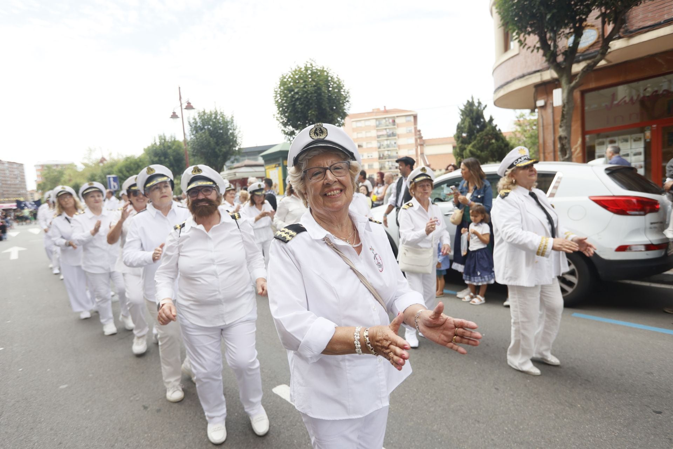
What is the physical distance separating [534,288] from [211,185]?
9.25 feet

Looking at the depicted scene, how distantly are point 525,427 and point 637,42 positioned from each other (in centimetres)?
1107

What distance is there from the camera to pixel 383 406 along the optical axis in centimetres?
171

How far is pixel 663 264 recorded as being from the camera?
15.4ft

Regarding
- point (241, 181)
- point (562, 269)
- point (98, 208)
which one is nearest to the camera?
point (562, 269)

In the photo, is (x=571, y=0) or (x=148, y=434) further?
(x=571, y=0)

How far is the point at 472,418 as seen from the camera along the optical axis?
2.96 m

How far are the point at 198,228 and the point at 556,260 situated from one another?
3022 mm

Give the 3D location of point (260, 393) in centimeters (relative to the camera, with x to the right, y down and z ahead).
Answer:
(-57, 127, 303)

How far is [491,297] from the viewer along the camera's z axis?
5.95m

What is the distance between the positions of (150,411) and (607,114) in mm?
13696

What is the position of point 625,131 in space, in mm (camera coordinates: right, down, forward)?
(8246, -2645, 11469)

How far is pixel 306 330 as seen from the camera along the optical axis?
1507 mm

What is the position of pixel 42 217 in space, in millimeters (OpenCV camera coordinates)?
(-8058, -187, 11008)

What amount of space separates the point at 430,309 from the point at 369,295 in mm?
3473

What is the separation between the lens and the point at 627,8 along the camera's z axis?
7.77 m

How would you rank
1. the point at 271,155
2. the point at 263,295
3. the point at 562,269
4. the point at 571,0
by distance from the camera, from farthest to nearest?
the point at 271,155
the point at 571,0
the point at 562,269
the point at 263,295

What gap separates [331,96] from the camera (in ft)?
58.7

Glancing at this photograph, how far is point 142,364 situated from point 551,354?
4239 millimetres

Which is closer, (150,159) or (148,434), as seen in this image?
(148,434)

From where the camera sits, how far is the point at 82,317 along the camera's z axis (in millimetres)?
6312

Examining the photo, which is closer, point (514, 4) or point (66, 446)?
point (66, 446)

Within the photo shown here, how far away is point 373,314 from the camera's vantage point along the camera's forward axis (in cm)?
167
